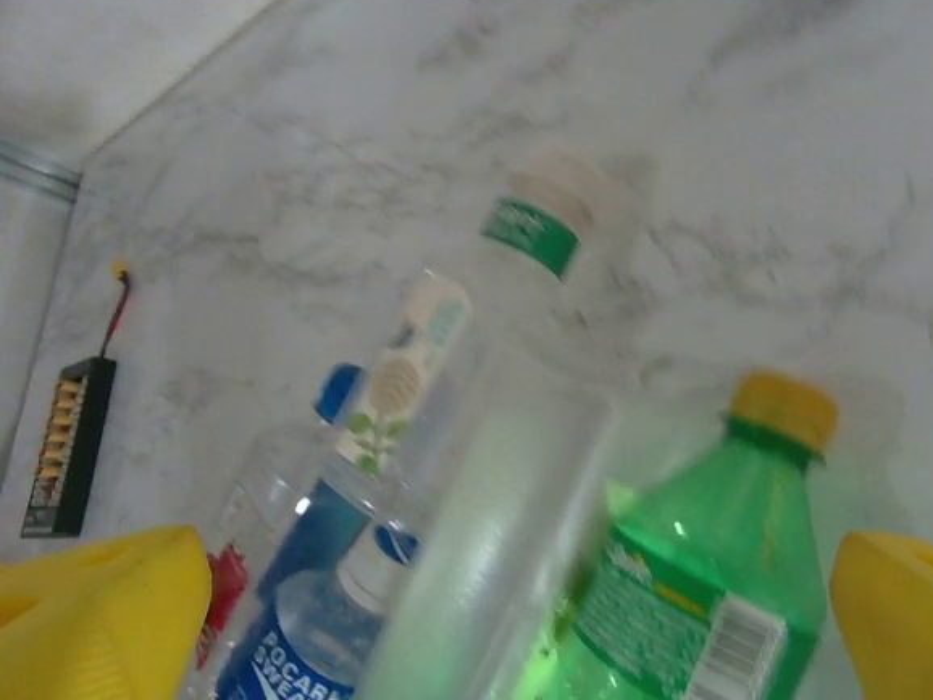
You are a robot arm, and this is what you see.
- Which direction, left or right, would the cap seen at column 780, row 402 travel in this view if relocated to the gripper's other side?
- left
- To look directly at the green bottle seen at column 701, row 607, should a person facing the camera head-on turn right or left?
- left
